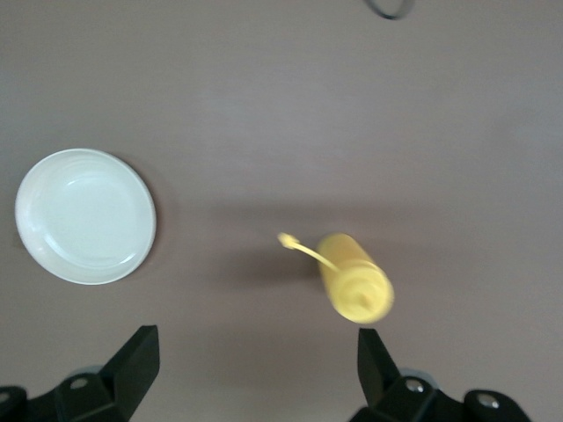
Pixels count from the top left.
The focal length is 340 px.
Question: how much further does the gripper need to advance to be level with the yellow bottle at [358, 287]
No need to be exact.
Answer: 184 mm ahead.

Question: Report the distance the plate at [86, 215] lies ahead of the fingertips along the gripper's heading. No need to be exact.
Answer: 348 mm from the fingertips.

Question: Relative to the gripper, is the plate at [86, 215] on the left? Yes or no?
Answer: yes

Question: For alignment with the yellow bottle at [358, 287], would you move the gripper left or right?
Answer: Confirmed: right.

